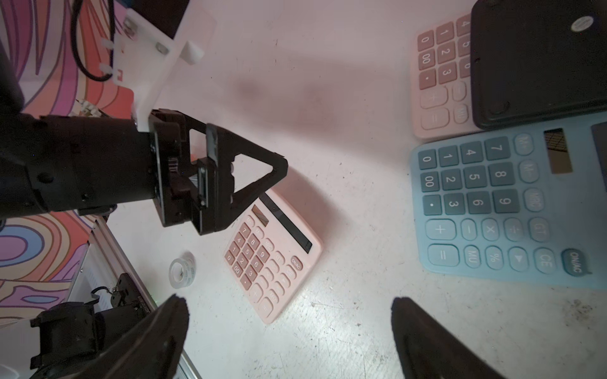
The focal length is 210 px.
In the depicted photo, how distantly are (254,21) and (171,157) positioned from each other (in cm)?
36.2

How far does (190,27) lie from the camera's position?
0.145 meters

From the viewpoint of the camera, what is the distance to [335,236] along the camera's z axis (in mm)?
264

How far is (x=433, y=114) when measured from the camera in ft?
0.720

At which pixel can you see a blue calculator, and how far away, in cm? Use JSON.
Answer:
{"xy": [492, 204], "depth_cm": 18.2}

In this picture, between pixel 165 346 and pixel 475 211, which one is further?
pixel 475 211

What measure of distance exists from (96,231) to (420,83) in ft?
2.495

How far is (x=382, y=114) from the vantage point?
25.7 centimetres

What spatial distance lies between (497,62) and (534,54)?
21 mm

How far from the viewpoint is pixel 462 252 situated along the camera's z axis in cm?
19.0

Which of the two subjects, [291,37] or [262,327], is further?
[291,37]

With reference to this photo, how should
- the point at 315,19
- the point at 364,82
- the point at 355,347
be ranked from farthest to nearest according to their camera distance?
the point at 315,19 > the point at 364,82 > the point at 355,347

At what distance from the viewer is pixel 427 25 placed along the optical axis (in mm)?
248

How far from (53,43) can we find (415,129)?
64.5 cm

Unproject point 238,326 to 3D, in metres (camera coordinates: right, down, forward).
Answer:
(-0.081, 0.188, 0.312)

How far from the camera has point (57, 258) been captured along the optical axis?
53.3 cm

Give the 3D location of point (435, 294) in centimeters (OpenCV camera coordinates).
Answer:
(14.0, 9.7, 20.8)

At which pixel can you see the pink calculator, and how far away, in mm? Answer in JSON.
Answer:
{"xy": [272, 255], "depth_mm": 277}

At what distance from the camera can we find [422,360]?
77 mm
